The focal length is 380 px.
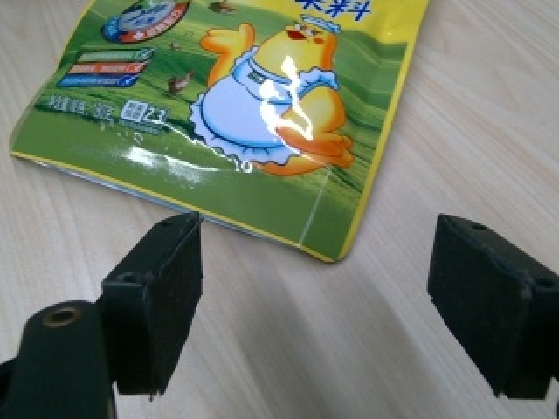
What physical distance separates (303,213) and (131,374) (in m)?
0.075

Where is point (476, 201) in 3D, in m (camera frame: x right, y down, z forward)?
(0.073, -0.003, 0.140)

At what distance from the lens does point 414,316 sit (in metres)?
0.123

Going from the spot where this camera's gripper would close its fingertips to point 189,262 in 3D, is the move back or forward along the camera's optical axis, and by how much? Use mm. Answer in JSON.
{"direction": "back", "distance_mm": 29}

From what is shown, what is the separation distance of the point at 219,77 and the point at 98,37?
0.067 metres

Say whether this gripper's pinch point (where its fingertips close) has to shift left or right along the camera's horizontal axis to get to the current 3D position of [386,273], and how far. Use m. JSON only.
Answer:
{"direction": "right", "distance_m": 0.028}

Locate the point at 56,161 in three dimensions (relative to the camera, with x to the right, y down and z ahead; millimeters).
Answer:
(-84, -18, 143)

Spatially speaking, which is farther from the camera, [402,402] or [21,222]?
[21,222]

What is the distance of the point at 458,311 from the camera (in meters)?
0.084

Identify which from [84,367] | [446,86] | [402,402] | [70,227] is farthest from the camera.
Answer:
[446,86]

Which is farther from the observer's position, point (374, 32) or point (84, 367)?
point (374, 32)

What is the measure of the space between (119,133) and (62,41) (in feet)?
0.307

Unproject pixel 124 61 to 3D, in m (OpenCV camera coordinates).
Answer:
(-0.062, -0.059, 0.152)

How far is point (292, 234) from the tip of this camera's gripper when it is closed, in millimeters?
14

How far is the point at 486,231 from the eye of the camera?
8.3 cm

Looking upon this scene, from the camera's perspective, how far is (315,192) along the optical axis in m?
0.129

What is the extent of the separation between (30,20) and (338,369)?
0.750ft

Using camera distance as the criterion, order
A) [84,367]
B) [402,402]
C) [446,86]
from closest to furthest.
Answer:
[84,367]
[402,402]
[446,86]

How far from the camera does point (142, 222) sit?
0.142 meters

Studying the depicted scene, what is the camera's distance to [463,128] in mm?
156

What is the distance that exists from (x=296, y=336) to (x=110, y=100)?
0.361ft

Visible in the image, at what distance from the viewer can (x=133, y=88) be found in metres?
0.145

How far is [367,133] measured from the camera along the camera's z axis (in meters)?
0.142

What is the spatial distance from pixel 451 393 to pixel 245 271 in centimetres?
7.4

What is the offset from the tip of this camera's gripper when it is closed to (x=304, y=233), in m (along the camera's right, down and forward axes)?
(0.000, 0.001, 0.014)

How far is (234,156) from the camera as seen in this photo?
13.1 centimetres
